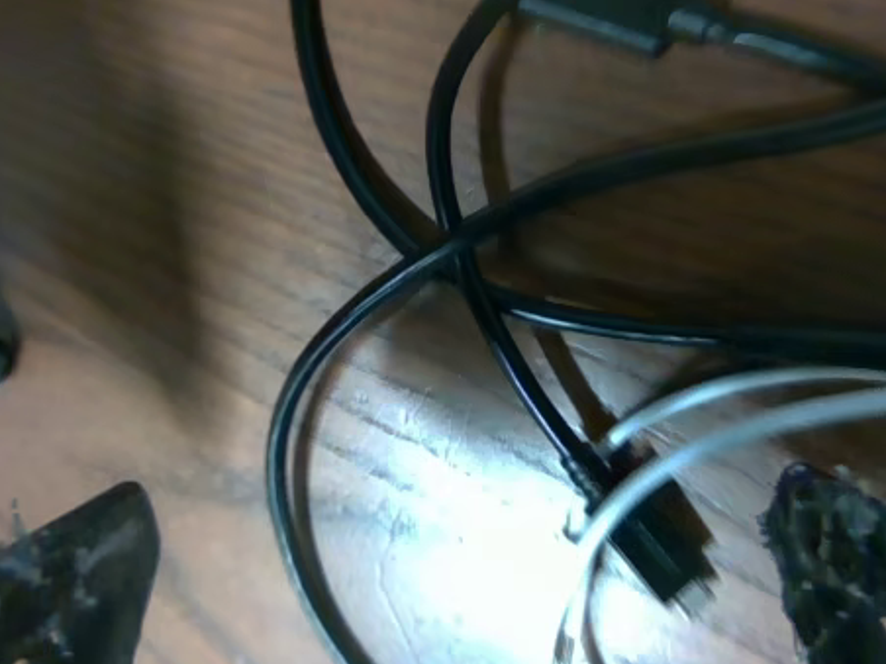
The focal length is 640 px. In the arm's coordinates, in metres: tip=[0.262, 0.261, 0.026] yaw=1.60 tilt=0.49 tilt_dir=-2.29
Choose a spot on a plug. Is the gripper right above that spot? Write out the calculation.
Plug: pixel (614, 2)
Spot straight below the gripper: (508, 473)
Gap right in the picture ≈ 0.019 m
Gap up in the picture ≈ 0.083 m
Picture right, in the arm's axes = (cos(yaw), sin(yaw)) = (cos(1.60), sin(1.60)) = (-0.029, 1.000)
Picture up, in the arm's axes = (-sin(yaw), cos(yaw)) = (-1.000, -0.029)
Move = gap right · picture right + gap up · picture up = 0.019 · (-0.029, 1.000) + 0.083 · (-1.000, -0.029) = (-0.084, 0.017) m
Goal = tip + move = (0.262, 0.261) + (-0.084, 0.017) = (0.178, 0.278) m
Distance to move = √((-0.084)² + 0.017²) = 0.086 m
Lined up (within 0.02 m)? 0.086 ≥ 0.02, so no
